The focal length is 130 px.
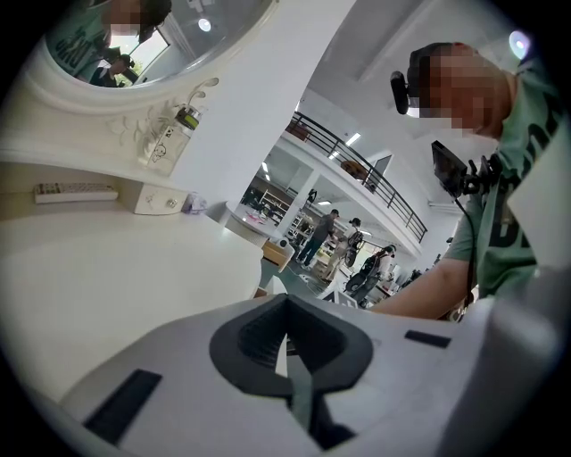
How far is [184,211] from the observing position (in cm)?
37.8

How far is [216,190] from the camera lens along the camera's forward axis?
860mm

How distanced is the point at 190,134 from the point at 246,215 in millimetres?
878

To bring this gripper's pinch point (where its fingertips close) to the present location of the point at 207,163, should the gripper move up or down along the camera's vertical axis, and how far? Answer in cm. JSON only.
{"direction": "up", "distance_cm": 37.2}

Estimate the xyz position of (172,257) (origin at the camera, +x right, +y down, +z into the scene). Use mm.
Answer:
(-200, 51, 200)

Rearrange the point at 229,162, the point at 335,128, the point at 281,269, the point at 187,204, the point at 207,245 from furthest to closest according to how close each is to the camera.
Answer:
the point at 335,128, the point at 281,269, the point at 229,162, the point at 187,204, the point at 207,245

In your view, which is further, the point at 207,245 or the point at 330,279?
the point at 330,279

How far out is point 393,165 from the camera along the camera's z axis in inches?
153.67

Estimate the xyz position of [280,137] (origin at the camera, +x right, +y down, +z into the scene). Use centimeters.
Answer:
(-9.7, -246.7, 324.2)

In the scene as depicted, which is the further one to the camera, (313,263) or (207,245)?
(313,263)

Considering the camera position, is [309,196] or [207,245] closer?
[207,245]

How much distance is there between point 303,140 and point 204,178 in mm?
3762

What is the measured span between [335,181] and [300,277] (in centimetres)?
271.5

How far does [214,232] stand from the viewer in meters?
0.408

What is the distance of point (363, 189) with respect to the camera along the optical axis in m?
3.566

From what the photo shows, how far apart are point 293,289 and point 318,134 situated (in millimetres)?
4174

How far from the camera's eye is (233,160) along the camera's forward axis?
0.819 m

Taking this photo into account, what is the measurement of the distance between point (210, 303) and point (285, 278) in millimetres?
2404

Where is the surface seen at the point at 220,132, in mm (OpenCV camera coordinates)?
(-283, -433, 496)

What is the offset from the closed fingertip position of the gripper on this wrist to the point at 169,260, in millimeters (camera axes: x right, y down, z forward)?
(-206, 1, 80)

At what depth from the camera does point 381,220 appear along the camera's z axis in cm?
384.2

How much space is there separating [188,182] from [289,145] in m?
3.490

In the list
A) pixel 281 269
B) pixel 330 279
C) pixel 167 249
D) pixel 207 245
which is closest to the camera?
pixel 167 249

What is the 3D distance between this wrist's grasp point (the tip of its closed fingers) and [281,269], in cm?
109.7

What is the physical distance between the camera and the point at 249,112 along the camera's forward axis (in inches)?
22.98

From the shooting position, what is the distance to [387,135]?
3601mm

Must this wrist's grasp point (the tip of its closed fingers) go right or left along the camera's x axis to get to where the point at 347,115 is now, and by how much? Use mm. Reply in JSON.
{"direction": "right", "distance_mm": 2331}
